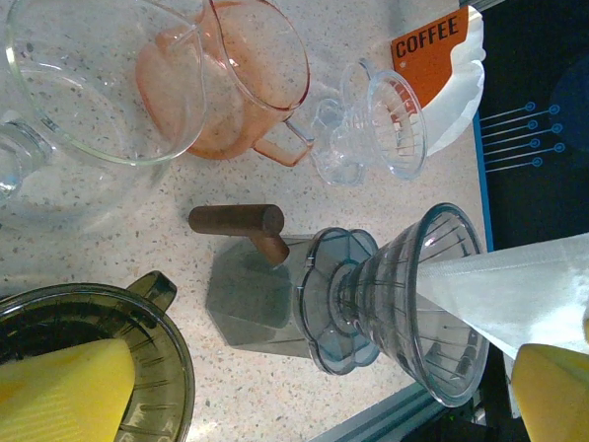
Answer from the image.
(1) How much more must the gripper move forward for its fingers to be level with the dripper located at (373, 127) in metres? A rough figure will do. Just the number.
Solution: 0.26
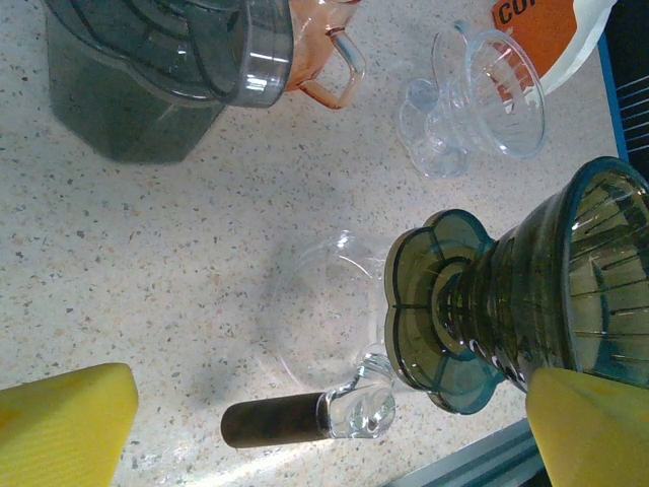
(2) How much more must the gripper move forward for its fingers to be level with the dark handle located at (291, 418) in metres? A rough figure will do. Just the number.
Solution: 0.05
